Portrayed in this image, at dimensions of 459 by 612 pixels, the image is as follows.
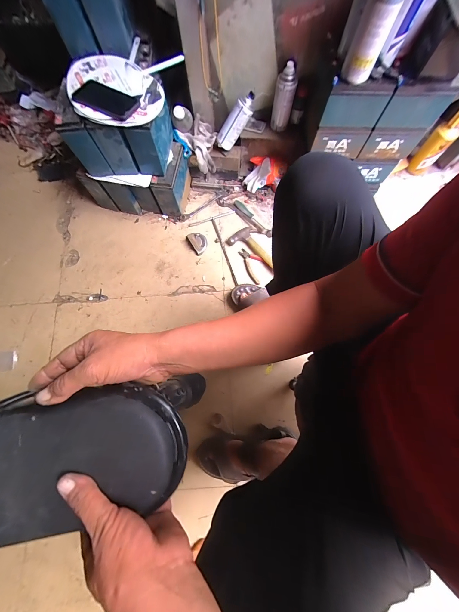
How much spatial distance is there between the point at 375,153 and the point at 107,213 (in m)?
0.97

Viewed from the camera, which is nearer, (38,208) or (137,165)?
(137,165)

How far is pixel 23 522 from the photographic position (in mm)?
250

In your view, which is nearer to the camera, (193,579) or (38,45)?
(193,579)

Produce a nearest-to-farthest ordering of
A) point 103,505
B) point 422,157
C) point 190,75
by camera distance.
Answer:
point 103,505, point 190,75, point 422,157

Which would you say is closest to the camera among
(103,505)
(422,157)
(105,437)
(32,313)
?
(103,505)

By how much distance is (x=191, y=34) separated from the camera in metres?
0.60

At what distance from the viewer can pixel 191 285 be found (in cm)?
85.1

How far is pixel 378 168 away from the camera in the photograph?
0.78m

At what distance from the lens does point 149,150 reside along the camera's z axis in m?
0.68

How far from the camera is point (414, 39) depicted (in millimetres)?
549

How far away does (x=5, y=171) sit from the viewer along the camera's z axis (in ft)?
3.35

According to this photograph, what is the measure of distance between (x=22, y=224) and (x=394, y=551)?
4.557 ft

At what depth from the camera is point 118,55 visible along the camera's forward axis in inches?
25.76

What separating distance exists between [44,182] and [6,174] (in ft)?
0.69

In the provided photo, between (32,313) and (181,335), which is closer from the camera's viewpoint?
(181,335)

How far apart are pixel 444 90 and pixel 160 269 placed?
0.94m

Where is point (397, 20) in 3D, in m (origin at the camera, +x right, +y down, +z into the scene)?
(0.348, -0.590, 0.482)

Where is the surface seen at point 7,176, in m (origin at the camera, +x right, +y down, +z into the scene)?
(-0.963, -0.561, 1.014)

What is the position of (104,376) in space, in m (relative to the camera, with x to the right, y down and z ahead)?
(-0.135, 0.076, 0.252)

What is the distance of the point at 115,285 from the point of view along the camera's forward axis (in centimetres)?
85.6

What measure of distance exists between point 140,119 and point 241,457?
36.67 inches

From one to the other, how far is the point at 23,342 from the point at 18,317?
0.314 feet
